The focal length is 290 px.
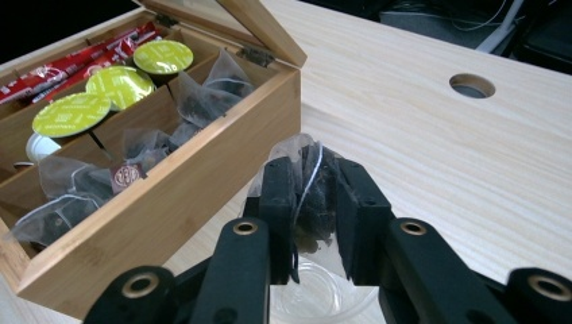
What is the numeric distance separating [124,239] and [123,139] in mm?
91

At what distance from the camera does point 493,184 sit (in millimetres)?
256

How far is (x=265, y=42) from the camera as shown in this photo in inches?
8.74

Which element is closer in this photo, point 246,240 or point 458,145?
point 246,240

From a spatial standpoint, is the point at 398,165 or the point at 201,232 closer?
the point at 201,232

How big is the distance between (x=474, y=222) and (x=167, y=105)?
271 millimetres

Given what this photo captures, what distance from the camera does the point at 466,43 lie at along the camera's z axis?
1.59 m

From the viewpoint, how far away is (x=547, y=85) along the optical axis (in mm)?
341

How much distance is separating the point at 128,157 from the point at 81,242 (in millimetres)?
98

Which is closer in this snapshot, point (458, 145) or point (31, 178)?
point (31, 178)

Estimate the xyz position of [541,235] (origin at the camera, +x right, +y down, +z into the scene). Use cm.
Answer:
(19.7, 5.7, 22.4)

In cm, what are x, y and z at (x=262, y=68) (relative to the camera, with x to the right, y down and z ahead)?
(-2.1, -8.3, 26.1)

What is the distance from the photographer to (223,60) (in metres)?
0.26

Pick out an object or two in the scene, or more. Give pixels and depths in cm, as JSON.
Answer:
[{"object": "cup", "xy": [324, 294], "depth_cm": 20.2}, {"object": "tea bag", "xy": [310, 196], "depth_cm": 9.1}, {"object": "box", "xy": [203, 176], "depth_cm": 21.2}]

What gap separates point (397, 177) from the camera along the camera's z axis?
26.5 centimetres

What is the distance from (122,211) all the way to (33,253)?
5.0 centimetres

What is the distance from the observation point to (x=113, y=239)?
171 mm

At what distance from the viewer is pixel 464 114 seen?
0.32 metres
